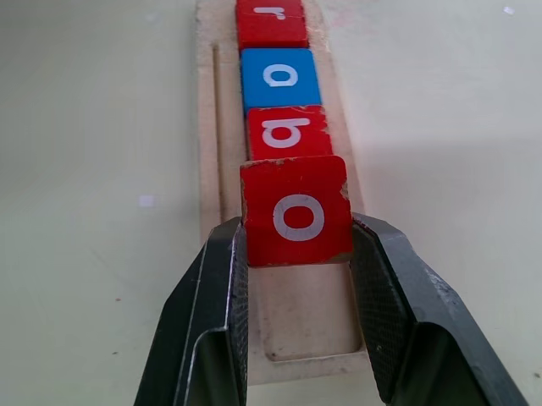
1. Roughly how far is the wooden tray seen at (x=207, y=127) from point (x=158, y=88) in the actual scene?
3.3 centimetres
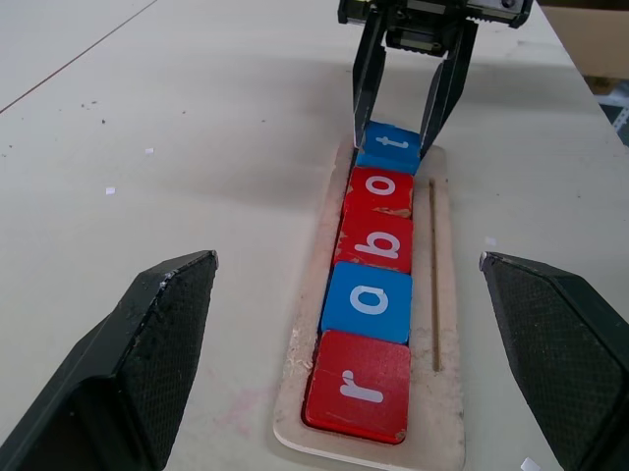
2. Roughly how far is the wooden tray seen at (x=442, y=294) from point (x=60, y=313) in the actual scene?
15.1 centimetres
